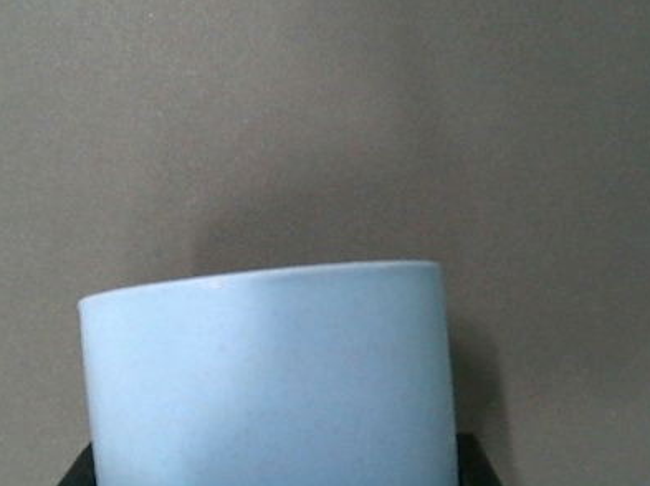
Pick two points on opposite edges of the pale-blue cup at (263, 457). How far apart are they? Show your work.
Real size ≈ 6.5 cm
Opposite edges: (97, 472), (453, 440)
Size in the image = √((453 − 97)² + (472 − 440)²) = 357 px
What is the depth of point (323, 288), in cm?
10.1
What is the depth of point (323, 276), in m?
0.101
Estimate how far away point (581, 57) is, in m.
0.183
